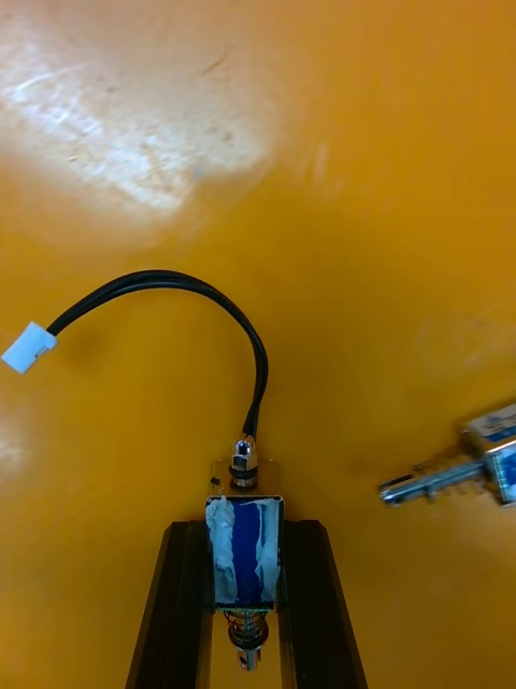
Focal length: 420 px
> Point x=252, y=318: less than 19 cm from camera? (yes/no)
yes
> whats closer to the camera point x=443, y=632 or point x=24, y=173
Tell me briefly.
I'd say point x=24, y=173.
> From where this photo was taken, how far away is point x=340, y=47? Tell me briefly.
Estimated at 8.1 cm.
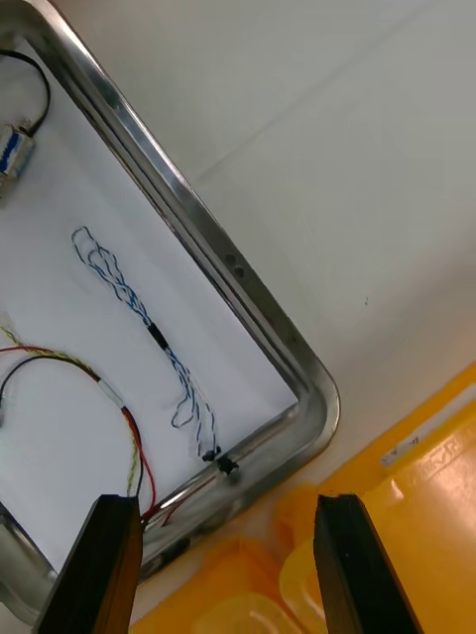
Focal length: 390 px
> Point x=439, y=479: less than 10 cm from camera? (yes/no)
no
> From where this photo was taken, how far away is point x=126, y=466? Tell me briefly.
Estimated at 27.5 cm.
